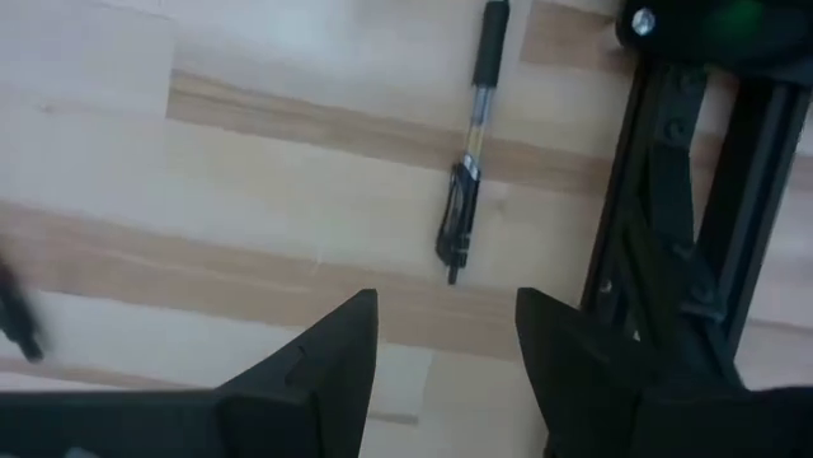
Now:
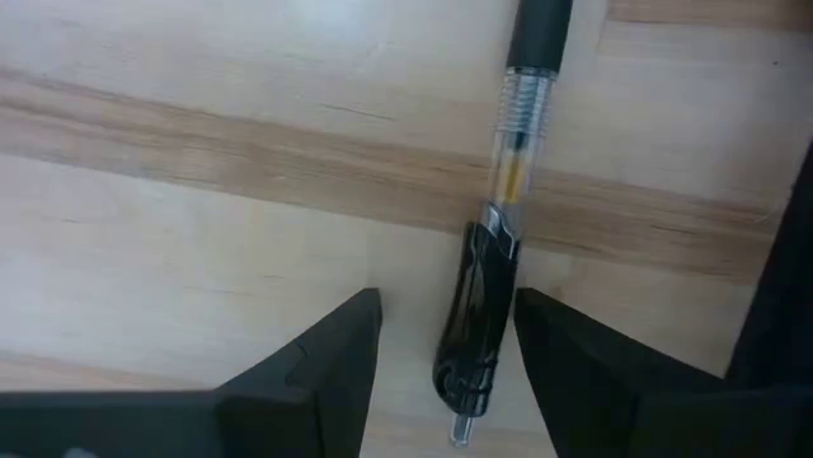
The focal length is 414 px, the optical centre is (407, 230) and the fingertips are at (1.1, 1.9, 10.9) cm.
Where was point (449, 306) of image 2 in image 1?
[444, 209]
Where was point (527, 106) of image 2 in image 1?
[482, 104]
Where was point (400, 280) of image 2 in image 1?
[415, 196]
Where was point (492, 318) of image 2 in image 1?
[468, 215]
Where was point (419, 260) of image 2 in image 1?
[425, 185]
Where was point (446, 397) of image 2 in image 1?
[442, 257]
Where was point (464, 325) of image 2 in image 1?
[452, 219]
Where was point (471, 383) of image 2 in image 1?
[458, 248]
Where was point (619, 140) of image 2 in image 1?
[528, 122]
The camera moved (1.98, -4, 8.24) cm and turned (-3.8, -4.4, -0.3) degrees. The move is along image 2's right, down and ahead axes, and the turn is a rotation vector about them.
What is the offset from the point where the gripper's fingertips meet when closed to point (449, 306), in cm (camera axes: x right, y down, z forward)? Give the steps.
Same point in image 1: (444, 209)
Lens distortion: small
Without the rotation = (444, 209) rotated by (3.8, 4.4, 0.3) degrees = (477, 181)
Parallax in y = 181 − 306 = -125 px
Pixels from centre = 181 − 230 = -49 px
Depth = (focal length × move down − pixels from centre × move ahead) ÷ parallax = (414 × (-4) − (-49) × 8.24) ÷ (-125) = (-1656 − (-403.76)) ÷ (-125) = -1252.24 ÷ (-125) = 10.0 cm
Right of the camera = (x − centre x) × depth ÷ focal length = (449 − 407) × 10.0 ÷ 414 = 1.0 cm
Down from the camera = (y − centre y) × depth ÷ focal length = (306 − 230) × 10.0 ÷ 414 = 1.8 cm
Offset = (right, down, depth) − fingertips = (1.0, 1.8, 10.0) − (1.1, 1.9, 10.9) = (-0.1, -0.1, -0.9) cm
If I closed now, would that point be between the fingertips? yes
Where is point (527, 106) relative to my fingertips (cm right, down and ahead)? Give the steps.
Same point in image 1: (482, 104)
Lens distortion: small
Without the rotation = (482, 104) rotated by (3.8, 4.4, 0.3) degrees = (518, 71)
Parallax in y = 71 − 106 = -35 px
Pixels from centre = 71 − 230 = -159 px
Depth = (focal length × move down − pixels from centre × move ahead) ÷ parallax = (414 × (-4) − (-159) × 8.24) ÷ (-35) = (-1656 − (-1310.16)) ÷ (-35) = -345.84 ÷ (-35) = 9.9 cm
Right of the camera = (x − centre x) × depth ÷ focal length = (527 − 407) × 9.9 ÷ 414 = 2.9 cm
Down from the camera = (y − centre y) × depth ÷ focal length = (106 − 230) × 9.9 ÷ 414 = -3.0 cm
Offset = (right, down, depth) − fingertips = (2.9, -3.0, 9.9) − (1.1, 1.9, 10.9) = (1.8, -4.9, -1.0) cm
If I closed now, would that point be between the fingertips? no
